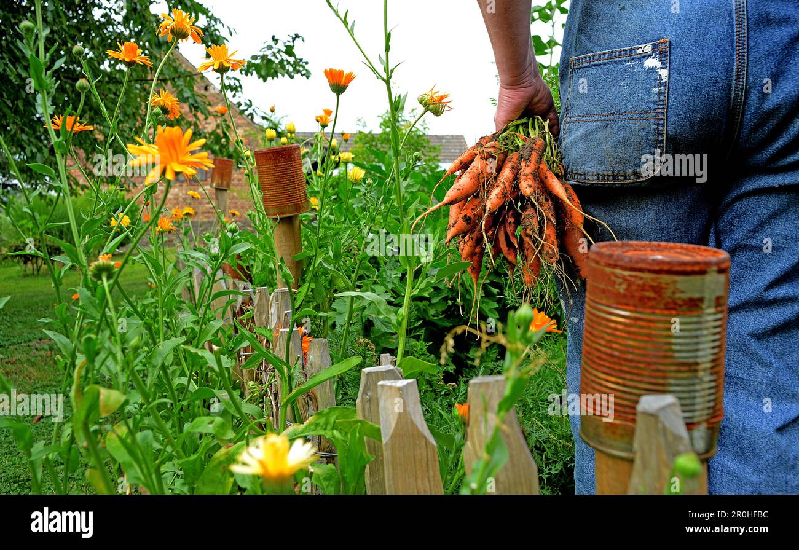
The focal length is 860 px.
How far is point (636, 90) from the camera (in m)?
0.765
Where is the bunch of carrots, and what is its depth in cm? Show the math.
Pixel: (514, 204)
Endpoints: (487, 135), (538, 276)
Size in pixels = √((538 - 487)² + (276 - 135)²) = 150 px
Physical size ≈ 15.6 cm
Distance = focal length · physical size / size in pixels = 860 · 15.6 / 150 = 89.4 cm
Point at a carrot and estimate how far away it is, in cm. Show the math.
Pixel: (469, 179)
Endpoints: (410, 231), (498, 150)
Size in pixels = √((498 - 410)² + (231 - 150)²) = 120 px
Physical size ≈ 12.7 cm
Distance = focal length · physical size / size in pixels = 860 · 12.7 / 120 = 91.0 cm
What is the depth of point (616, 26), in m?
0.782
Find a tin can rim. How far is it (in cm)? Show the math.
Pixel: (658, 257)
Endpoints: (588, 254), (729, 262)
Size in pixels = √((729 - 588)² + (262 - 254)²) = 141 px
Physical size ≈ 9.0 cm
Distance = focal length · physical size / size in pixels = 860 · 9.0 / 141 = 54.9 cm
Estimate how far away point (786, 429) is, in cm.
74.0
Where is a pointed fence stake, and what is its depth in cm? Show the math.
Pixel: (374, 417)
Endpoints: (374, 368), (374, 494)
Size in pixels = 494 - 368 = 126 px
Physical size ≈ 11.2 cm
Distance = focal length · physical size / size in pixels = 860 · 11.2 / 126 = 76.4 cm
